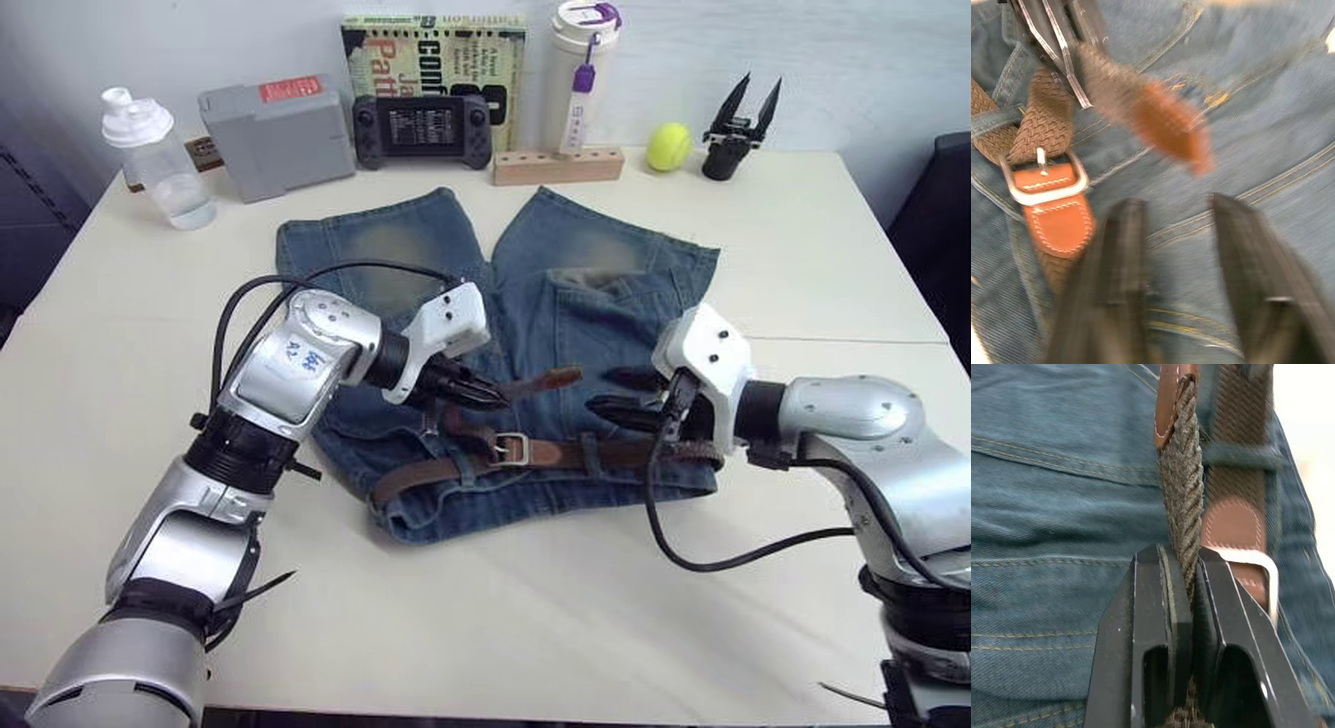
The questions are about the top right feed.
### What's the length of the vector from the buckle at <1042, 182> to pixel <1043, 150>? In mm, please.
20mm

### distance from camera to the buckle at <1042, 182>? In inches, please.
5.7in

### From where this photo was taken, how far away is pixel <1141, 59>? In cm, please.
24.3cm

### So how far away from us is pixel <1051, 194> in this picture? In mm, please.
140mm

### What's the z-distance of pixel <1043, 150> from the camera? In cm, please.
15.6cm

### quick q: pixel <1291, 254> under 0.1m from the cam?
yep

